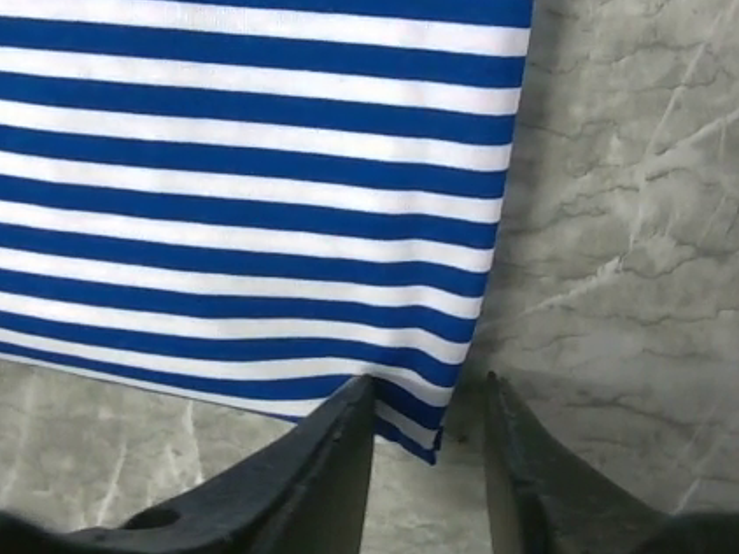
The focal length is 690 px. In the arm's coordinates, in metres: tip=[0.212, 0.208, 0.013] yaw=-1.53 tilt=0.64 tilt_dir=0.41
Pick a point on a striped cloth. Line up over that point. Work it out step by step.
Striped cloth: at (195, 132)
Where the gripper would land: (427, 397)
Error right in the image ≈ -0.036 m
Error up in the image ≈ 0.057 m
Image right, in the arm's axes = (cos(yaw), sin(yaw)) = (cos(-1.53), sin(-1.53)) = (0.041, -0.999)
Image up, in the arm's axes = (-sin(yaw), cos(yaw)) = (0.999, 0.041)
Move = error right * image right + error up * image up = -0.036 * (0.041, -0.999) + 0.057 * (0.999, 0.041) = (0.055, 0.038) m
New position = tip + move = (0.212, 0.208) + (0.055, 0.038) = (0.267, 0.246) m
Length of the move = sqrt(0.055^2 + 0.038^2) = 0.067 m
Already lined up (within 0.02 m)? 0.067 >= 0.02, so no
